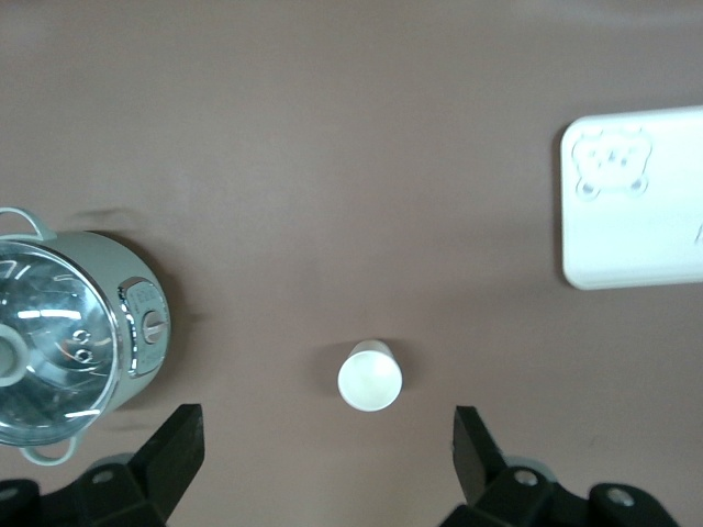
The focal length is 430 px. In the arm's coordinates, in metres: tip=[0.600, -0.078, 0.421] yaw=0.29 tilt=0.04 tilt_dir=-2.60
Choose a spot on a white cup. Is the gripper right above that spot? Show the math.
White cup: at (369, 381)
Going straight down, the gripper lands at: (360, 282)
Error right in the picture ~ 0.011 m
Error up in the picture ~ -0.111 m
Picture right, in the arm's axes = (cos(yaw), sin(yaw)) = (cos(0.29), sin(0.29)) = (0.958, 0.286)
Picture up, in the arm's axes = (-sin(yaw), cos(yaw)) = (-0.286, 0.958)
Move = error right * picture right + error up * picture up = 0.011 * (0.958, 0.286) + (-0.111) * (-0.286, 0.958) = (0.042, -0.103) m
Goal = tip + move = (0.600, -0.078) + (0.042, -0.103) = (0.642, -0.181) m
Distance to move = sqrt(0.042**2 + (-0.103)**2) = 0.111 m
Lined up (within 0.02 m)? 0.111 >= 0.02, so no
